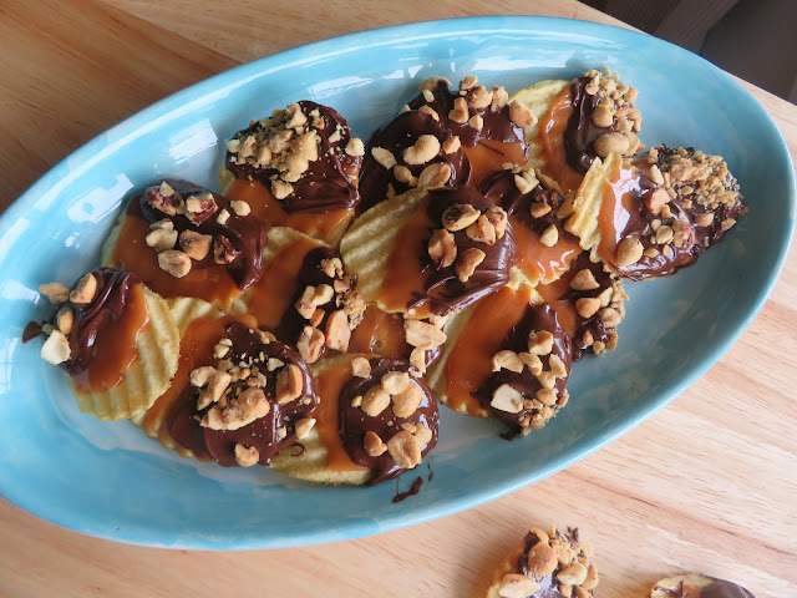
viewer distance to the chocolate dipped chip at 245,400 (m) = 0.26
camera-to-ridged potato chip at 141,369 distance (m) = 0.26
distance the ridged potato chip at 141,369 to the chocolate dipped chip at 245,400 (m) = 0.04
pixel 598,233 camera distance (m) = 0.28
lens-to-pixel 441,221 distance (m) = 0.26
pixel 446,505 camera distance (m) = 0.27
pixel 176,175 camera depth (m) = 0.28
